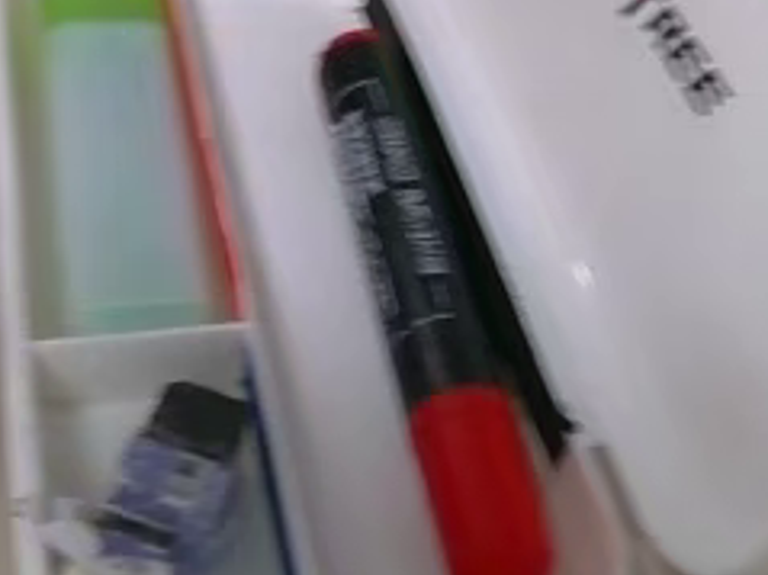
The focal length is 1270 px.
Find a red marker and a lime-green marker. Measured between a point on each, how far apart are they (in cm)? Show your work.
Red marker: at (432, 319), depth ~ 20.5 cm
Lime-green marker: at (107, 130), depth ~ 23.6 cm
Gap across the image ~ 6.6 cm
Depth gap = 23.6 - 20.5 = 3.1 cm
Total distance = sqrt(gap across the image**2 + depth gap**2) = sqrt(6.6**2 + 3.1**2) = 7.3 cm
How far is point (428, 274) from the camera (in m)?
0.211
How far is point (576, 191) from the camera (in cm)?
22.0
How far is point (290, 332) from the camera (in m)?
0.225
